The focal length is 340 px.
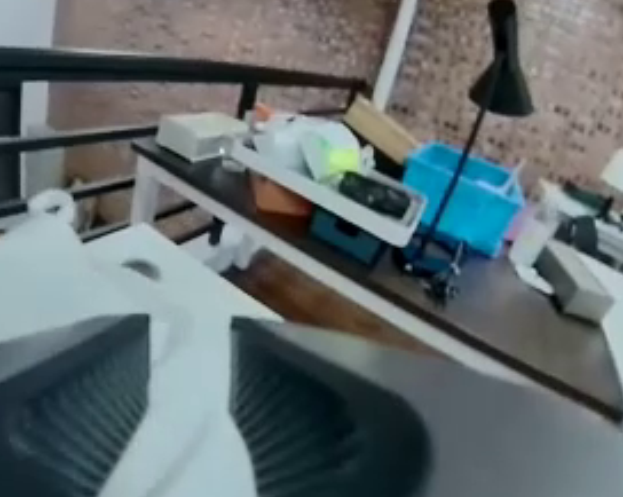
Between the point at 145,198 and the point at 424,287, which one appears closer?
the point at 424,287

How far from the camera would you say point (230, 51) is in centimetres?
292.1

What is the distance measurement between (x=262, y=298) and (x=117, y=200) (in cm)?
362.5

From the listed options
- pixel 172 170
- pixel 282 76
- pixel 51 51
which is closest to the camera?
pixel 51 51

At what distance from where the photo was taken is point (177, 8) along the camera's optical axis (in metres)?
2.940

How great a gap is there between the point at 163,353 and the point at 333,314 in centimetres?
143.2

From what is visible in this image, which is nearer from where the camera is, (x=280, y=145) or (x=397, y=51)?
(x=280, y=145)

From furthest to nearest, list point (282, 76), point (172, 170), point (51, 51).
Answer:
point (282, 76)
point (172, 170)
point (51, 51)

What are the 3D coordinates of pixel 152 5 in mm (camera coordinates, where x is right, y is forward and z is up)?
(-1711, 3048, 2805)

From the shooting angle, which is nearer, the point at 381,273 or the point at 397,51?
the point at 381,273

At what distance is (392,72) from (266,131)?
6.733 feet

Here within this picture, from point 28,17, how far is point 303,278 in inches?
231.91

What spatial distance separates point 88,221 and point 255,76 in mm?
4774

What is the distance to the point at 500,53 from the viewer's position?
531mm

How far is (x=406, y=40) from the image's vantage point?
2352 mm

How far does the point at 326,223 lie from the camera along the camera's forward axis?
0.679 meters

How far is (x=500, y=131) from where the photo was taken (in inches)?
92.25

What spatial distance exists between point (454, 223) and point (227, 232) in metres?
1.143

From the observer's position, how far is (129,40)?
3.361m

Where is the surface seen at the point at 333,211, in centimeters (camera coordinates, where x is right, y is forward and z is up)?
(4.2, 67.6, 6.8)

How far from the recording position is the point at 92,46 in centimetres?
368.0

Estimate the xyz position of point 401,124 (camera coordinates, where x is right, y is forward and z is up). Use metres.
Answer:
(0.717, 2.597, 0.890)

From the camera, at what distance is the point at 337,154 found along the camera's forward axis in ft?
2.177
